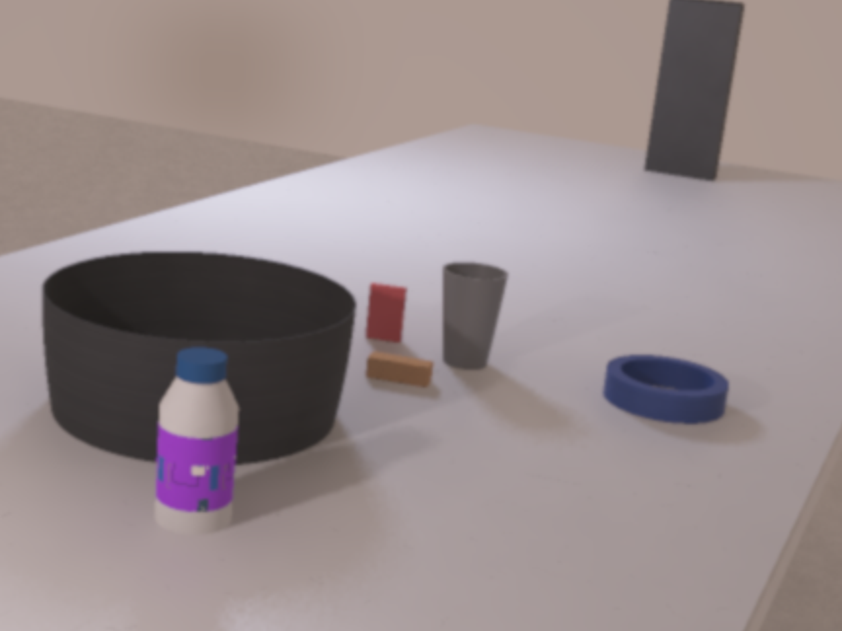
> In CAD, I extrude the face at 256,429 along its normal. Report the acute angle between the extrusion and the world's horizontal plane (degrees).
7
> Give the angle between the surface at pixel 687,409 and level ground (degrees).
90
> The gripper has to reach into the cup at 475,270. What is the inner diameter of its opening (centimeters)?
5.2
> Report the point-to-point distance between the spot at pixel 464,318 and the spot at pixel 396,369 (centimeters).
7.9
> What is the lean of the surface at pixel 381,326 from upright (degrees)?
0
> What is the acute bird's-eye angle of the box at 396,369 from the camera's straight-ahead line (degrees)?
80
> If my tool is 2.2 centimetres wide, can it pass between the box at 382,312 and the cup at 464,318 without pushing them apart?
Yes
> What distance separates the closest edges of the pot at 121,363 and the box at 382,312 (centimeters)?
13.0
